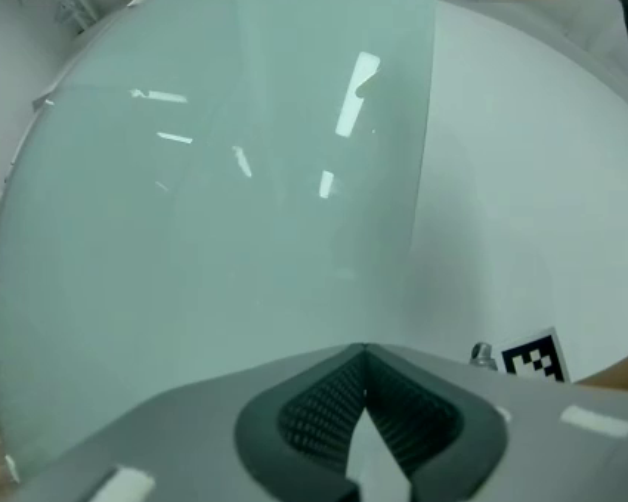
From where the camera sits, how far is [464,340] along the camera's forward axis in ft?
1.000

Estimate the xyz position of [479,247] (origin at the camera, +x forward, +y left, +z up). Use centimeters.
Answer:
(32.2, -28.7, 0.3)

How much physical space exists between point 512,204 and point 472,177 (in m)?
0.097

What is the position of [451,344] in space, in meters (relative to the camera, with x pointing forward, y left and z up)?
(0.310, -0.219, -0.162)

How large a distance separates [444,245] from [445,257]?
0.069 feet

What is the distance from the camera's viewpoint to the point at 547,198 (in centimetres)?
29.3

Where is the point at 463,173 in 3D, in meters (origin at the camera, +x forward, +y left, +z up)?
(0.346, -0.278, 0.149)

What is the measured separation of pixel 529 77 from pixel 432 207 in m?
0.561

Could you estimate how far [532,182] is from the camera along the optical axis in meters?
0.307

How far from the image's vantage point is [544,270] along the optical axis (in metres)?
0.276

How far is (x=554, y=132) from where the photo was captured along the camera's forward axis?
0.302 metres

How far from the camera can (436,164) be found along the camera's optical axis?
35.5 cm

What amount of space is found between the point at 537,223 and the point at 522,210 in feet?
0.137

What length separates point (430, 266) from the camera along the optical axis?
1.109 ft

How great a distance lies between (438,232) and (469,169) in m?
0.153

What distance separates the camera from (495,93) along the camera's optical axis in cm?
35.2

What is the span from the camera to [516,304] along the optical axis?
0.938 feet

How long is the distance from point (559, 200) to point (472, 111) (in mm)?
279
